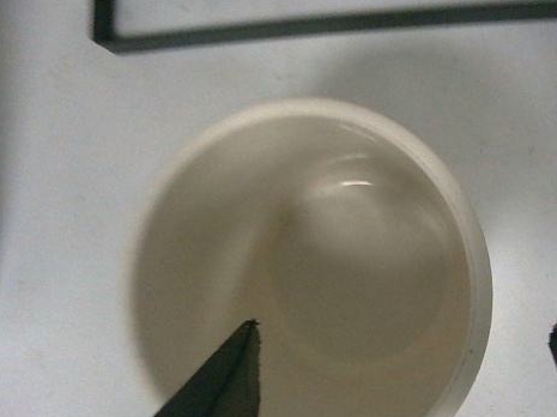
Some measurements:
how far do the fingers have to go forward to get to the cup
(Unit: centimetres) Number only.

8.4

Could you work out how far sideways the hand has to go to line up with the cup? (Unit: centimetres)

left by 1.9

